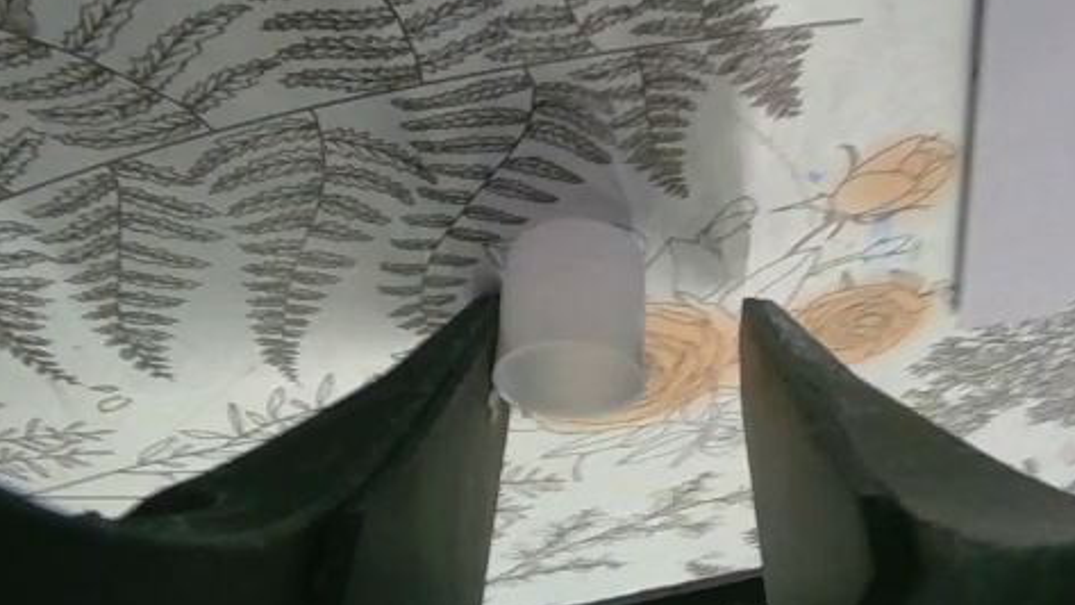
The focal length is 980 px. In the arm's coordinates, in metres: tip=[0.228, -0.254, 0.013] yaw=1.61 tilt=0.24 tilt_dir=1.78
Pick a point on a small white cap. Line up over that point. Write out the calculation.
Small white cap: pixel (569, 374)
Where the gripper would land: (611, 293)
Gap right in the picture ~ -0.011 m
Gap up in the picture ~ 0.012 m, after correcting for the viewing angle (in raw pixels, the point is below the landing spot)
Picture right, in the arm's axes = (cos(yaw), sin(yaw)) = (cos(1.61), sin(1.61)) = (-0.039, 0.999)
Picture up, in the arm's axes = (-sin(yaw), cos(yaw)) = (-0.999, -0.039)
Move = gap right * picture right + gap up * picture up = -0.011 * (-0.039, 0.999) + 0.012 * (-0.999, -0.039) = (-0.012, -0.011) m
New position = tip + move = (0.228, -0.254) + (-0.012, -0.011) = (0.216, -0.265) m
Distance to move = sqrt((-0.012)**2 + (-0.011)**2) = 0.016 m
Lined up to begin with (within 0.02 m)? 0.016 < 0.02, so yes
